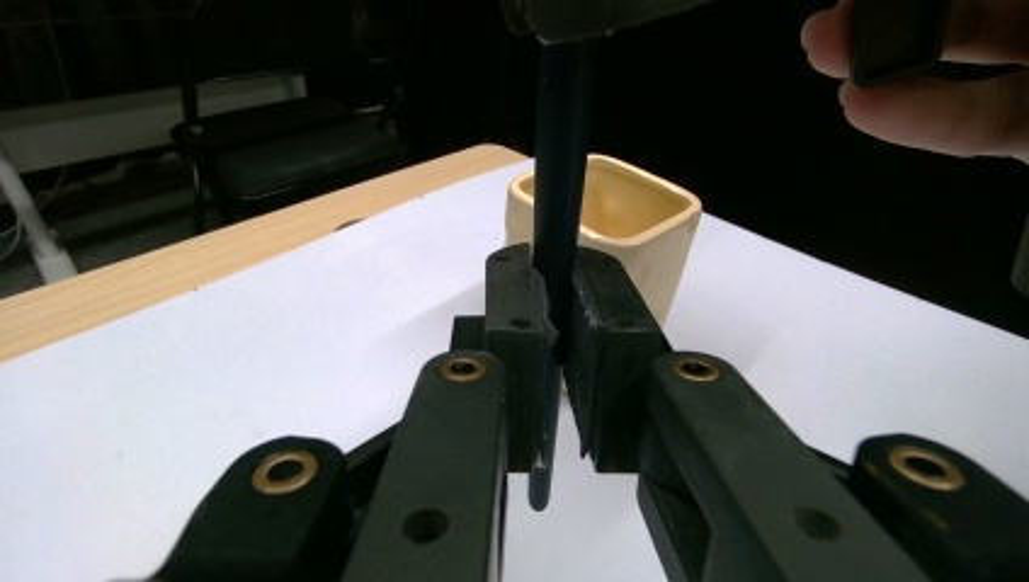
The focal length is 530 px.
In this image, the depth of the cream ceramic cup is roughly 12.1 inches.
